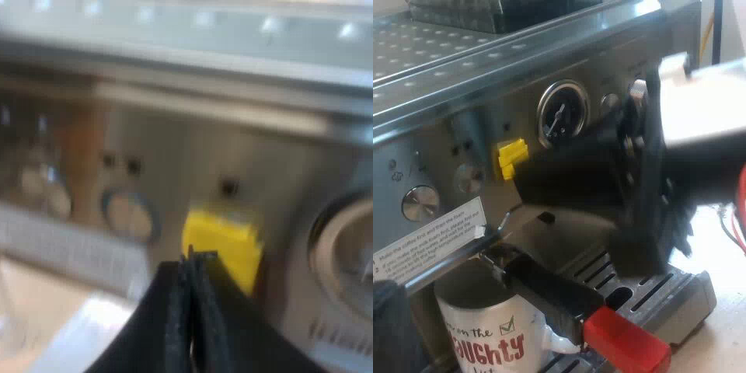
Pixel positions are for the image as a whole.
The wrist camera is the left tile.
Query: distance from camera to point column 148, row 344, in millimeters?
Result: I'd say 83 millimeters.
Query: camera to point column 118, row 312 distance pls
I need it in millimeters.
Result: Roughly 381 millimeters.
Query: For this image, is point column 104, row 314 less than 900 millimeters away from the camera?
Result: Yes.
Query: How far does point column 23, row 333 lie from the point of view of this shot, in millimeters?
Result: Point column 23, row 333 sits about 426 millimeters away.
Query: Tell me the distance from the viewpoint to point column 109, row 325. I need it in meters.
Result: Roughly 0.372 meters from the viewpoint.
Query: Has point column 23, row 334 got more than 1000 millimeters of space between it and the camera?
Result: No.
